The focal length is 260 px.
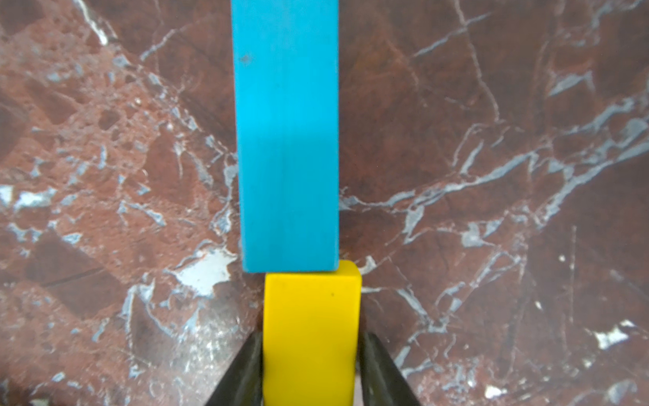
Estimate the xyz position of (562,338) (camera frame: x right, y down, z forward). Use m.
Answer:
(0.093, 0.049, 0.110)

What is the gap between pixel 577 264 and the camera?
0.346 ft

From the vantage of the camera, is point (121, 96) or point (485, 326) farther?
point (485, 326)

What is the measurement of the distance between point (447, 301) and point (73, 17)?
0.514ft

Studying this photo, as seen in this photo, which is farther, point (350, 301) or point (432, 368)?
point (432, 368)

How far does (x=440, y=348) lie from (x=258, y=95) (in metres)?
0.11

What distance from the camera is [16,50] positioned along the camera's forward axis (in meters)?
0.08

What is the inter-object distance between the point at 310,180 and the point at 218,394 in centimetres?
5.7

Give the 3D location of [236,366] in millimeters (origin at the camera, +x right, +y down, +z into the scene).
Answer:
(-26, 44, 77)

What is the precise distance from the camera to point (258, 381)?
0.278 ft

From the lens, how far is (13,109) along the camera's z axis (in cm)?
8.0

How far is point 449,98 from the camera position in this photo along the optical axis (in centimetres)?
9.2

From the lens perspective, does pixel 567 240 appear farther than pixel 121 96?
Yes

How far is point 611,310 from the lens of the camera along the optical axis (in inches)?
4.31

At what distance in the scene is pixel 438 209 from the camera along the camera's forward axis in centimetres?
9.7

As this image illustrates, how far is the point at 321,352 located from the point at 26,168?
0.370ft

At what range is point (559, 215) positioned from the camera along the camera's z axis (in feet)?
0.34

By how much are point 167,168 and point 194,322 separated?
53mm

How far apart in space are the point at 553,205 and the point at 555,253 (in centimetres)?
1.7

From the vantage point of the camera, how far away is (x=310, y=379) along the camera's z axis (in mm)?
84

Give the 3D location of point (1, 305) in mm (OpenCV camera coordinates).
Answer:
(-115, 34, 88)
